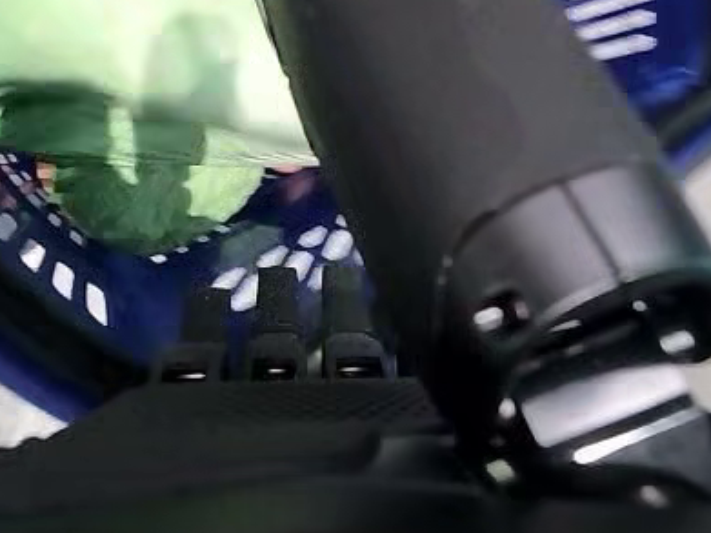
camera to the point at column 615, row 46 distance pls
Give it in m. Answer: About 0.363 m.
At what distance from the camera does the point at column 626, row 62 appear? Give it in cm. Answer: About 35.9 cm.
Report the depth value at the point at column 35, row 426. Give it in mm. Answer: About 473 mm.
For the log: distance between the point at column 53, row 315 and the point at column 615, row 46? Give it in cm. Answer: About 36.6 cm.
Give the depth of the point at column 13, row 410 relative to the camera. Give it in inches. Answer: About 18.2 in.
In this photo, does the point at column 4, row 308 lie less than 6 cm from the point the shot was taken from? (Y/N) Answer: N.
